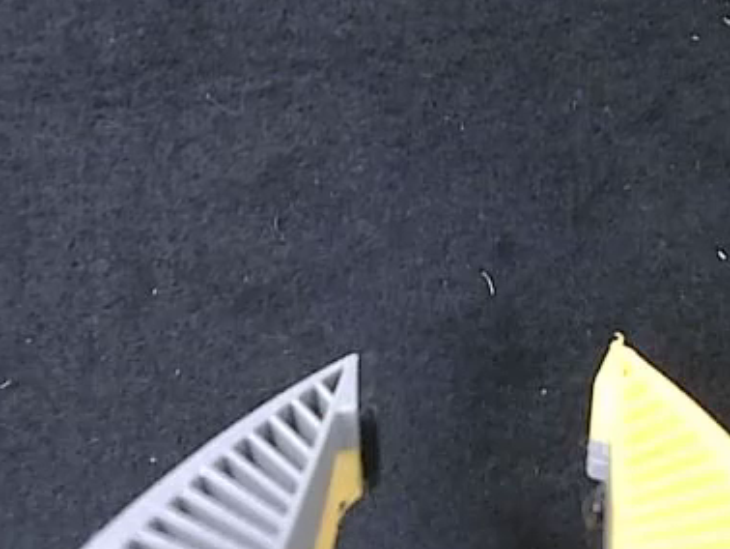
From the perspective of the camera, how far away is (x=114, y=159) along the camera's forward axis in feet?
0.605

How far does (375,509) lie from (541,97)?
0.086m

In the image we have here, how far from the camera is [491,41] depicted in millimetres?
179

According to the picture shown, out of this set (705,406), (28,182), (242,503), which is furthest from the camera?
(28,182)

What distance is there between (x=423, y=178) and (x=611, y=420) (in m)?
0.072

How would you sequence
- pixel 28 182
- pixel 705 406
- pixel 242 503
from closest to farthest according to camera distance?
pixel 242 503, pixel 705 406, pixel 28 182

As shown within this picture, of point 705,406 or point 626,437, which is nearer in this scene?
point 626,437

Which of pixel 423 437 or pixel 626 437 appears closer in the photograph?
pixel 626 437

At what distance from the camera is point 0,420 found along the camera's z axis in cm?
17.2

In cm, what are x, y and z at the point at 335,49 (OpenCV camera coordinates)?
(-0.6, -4.7, 18.4)

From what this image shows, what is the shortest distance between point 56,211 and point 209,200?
3.2 centimetres

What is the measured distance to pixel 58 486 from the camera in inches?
6.58

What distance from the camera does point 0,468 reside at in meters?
0.170

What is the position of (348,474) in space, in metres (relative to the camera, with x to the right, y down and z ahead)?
(-0.002, 0.027, 0.119)

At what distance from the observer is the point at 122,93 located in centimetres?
18.8

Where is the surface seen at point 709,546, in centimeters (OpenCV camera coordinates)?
(3.5, 2.8, 8.9)

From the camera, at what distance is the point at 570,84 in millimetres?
174

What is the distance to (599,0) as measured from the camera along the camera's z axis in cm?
17.8

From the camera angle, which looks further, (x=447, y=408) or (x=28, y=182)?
(x=28, y=182)

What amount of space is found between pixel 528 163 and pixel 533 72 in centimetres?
2.0

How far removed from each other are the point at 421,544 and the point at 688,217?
0.077 meters

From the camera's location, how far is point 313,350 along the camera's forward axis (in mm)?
166

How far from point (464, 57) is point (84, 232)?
0.279ft
